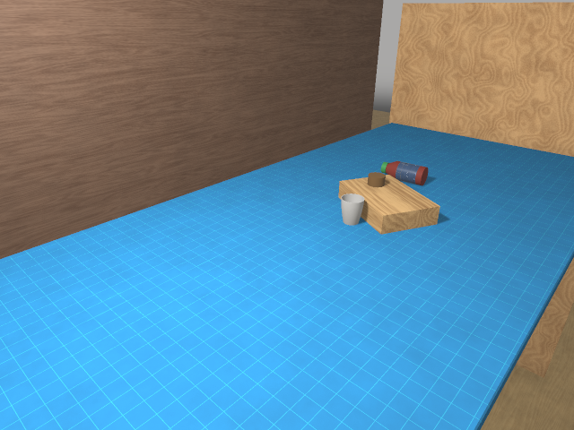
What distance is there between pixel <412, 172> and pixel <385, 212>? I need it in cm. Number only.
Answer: 28.1
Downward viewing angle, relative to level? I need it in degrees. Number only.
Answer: 26
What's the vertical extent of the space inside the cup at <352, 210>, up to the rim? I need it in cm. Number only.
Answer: 5.1
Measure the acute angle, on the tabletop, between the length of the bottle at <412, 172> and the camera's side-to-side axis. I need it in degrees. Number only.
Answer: 37
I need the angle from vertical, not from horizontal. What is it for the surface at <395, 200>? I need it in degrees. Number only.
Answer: 90
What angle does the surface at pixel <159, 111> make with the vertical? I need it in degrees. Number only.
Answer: 0
